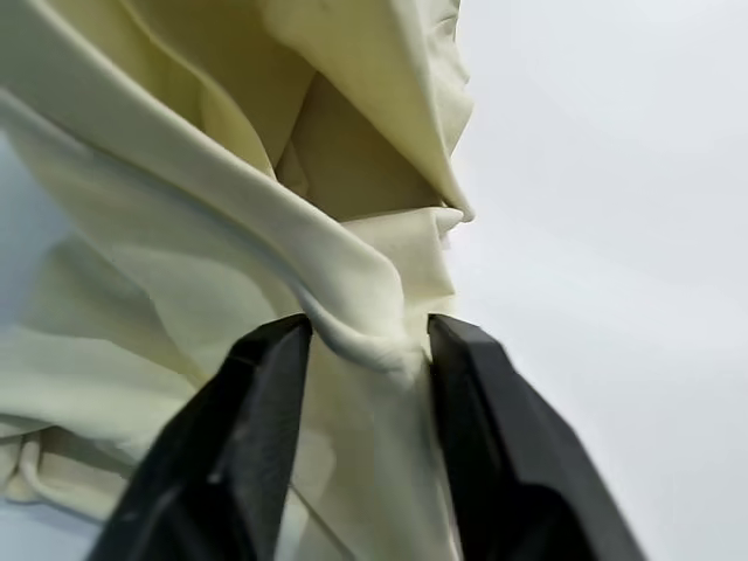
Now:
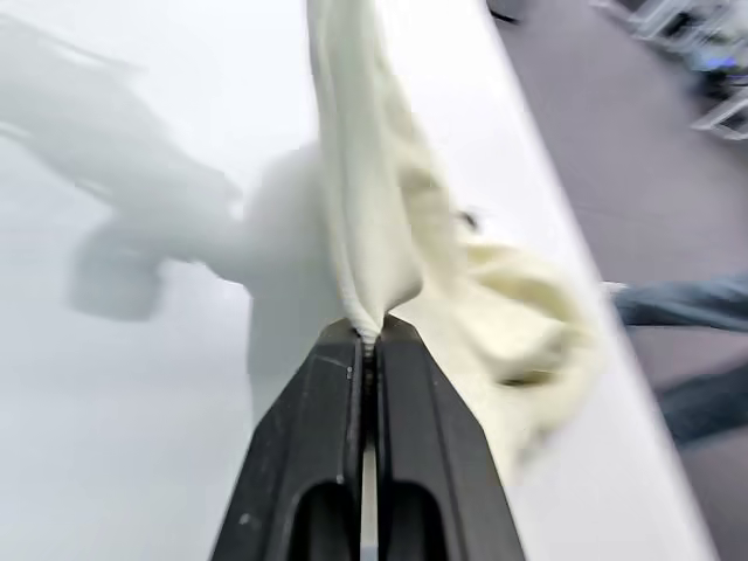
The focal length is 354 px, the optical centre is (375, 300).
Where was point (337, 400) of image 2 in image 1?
on the gripper
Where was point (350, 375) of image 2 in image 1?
on the gripper
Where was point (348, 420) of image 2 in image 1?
on the gripper
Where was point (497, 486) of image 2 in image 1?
on the gripper
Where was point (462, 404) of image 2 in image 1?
on the gripper
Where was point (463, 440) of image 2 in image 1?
on the gripper
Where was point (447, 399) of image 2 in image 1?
on the gripper
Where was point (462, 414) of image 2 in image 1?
on the gripper
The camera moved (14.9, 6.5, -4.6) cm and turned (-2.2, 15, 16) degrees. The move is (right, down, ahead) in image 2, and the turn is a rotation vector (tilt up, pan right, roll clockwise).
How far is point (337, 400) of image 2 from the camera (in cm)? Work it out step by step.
Same point in image 1: it moves with the camera, so can't triangulate
Estimated depth ≈ 6.4 cm
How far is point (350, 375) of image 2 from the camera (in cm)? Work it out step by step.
Same point in image 1: it moves with the camera, so can't triangulate
Estimated depth ≈ 6.9 cm
